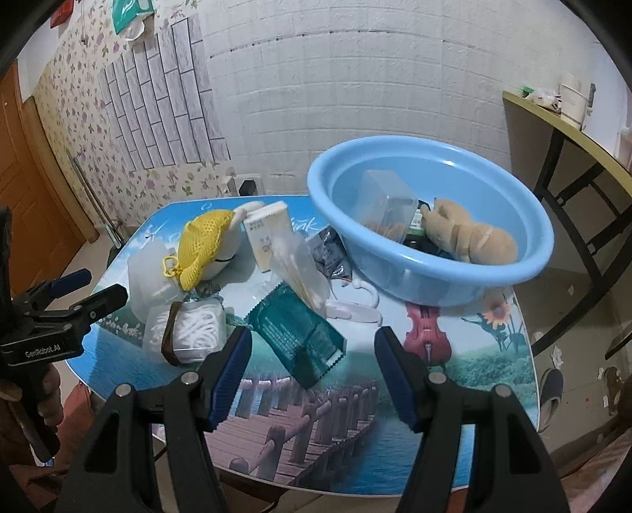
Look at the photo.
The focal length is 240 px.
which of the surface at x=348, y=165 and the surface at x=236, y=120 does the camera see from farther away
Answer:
The surface at x=236, y=120
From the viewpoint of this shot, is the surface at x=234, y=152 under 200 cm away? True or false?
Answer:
True
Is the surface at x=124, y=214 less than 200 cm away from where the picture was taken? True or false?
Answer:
True
